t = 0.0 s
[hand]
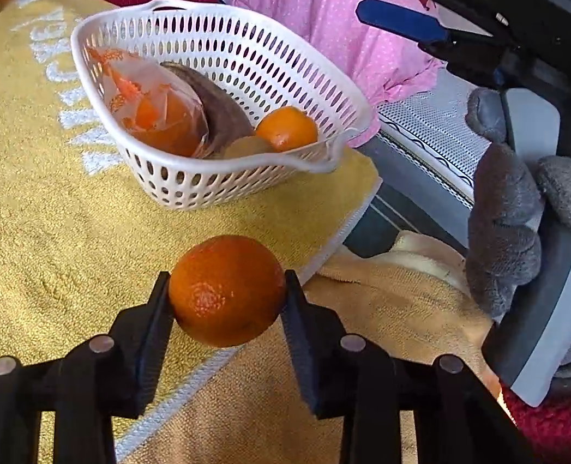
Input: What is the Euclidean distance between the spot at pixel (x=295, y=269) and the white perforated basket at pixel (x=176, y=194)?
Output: 3.1 inches
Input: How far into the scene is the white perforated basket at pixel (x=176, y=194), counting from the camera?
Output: 6.2 inches
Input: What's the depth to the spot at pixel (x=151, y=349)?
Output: 3.2 inches
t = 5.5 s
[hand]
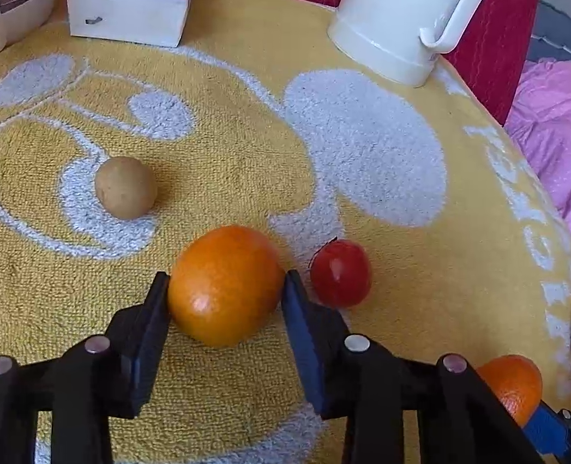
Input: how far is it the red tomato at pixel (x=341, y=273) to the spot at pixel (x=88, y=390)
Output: 4.0 inches
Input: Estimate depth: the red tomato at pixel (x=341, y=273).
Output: 5.3 inches
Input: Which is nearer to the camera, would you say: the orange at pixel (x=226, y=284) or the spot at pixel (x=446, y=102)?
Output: The orange at pixel (x=226, y=284)
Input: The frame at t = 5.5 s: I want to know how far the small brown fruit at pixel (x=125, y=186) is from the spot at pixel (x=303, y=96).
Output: 6.0 inches
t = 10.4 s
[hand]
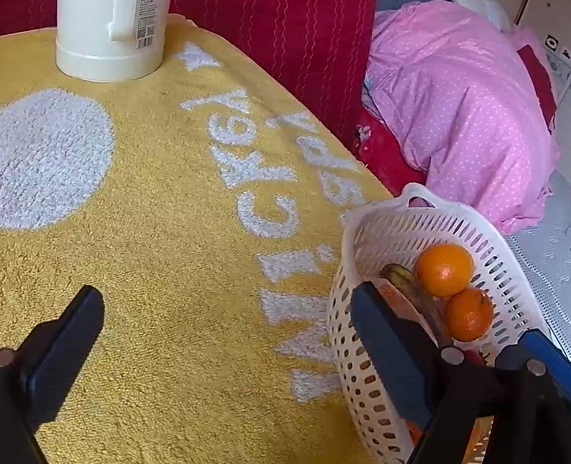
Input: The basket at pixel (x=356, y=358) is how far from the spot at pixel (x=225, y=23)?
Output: 31.3 inches
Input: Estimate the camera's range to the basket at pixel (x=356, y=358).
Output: 5.8 inches
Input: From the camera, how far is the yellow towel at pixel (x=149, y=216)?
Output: 8.2 inches
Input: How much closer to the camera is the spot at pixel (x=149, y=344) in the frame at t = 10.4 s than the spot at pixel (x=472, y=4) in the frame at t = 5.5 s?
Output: 1.6 inches
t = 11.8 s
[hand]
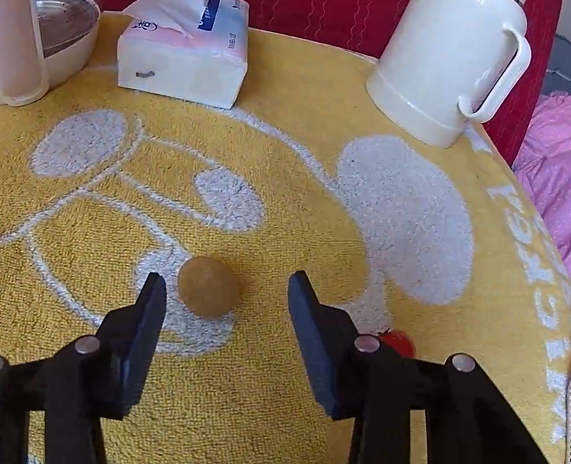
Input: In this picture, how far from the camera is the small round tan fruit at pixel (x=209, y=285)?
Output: 5.5 inches
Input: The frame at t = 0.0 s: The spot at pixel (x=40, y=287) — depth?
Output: 5.4 inches
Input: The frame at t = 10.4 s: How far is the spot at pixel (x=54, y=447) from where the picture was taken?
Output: 4.3 inches
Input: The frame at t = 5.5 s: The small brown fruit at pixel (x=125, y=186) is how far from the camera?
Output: 4.8 inches
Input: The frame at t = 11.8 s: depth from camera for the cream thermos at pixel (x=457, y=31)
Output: 9.2 inches
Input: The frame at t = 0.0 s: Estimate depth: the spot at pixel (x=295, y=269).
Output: 7.5 inches
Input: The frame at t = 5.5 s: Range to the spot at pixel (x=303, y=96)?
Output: 8.9 inches
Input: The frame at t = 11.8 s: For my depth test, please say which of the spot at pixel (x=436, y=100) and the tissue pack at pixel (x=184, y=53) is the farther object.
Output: The spot at pixel (x=436, y=100)
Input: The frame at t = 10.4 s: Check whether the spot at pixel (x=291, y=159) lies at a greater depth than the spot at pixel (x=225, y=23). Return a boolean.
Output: False
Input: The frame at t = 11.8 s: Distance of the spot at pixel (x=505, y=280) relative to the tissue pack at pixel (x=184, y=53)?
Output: 12.3 inches
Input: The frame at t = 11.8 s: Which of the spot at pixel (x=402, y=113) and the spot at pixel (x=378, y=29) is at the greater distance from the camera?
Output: The spot at pixel (x=378, y=29)
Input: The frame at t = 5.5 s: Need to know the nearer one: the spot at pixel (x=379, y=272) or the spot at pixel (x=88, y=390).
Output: The spot at pixel (x=88, y=390)
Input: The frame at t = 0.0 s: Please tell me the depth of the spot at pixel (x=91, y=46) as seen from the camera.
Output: 6.5 inches
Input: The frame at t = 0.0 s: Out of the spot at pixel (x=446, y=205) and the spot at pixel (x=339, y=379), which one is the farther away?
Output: The spot at pixel (x=446, y=205)
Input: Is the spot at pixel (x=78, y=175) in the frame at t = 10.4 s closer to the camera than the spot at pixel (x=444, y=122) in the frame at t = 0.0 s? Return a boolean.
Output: True
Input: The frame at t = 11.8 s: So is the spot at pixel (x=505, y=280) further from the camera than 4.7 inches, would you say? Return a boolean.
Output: True
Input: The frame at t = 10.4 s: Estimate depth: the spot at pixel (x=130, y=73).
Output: 11.2 inches
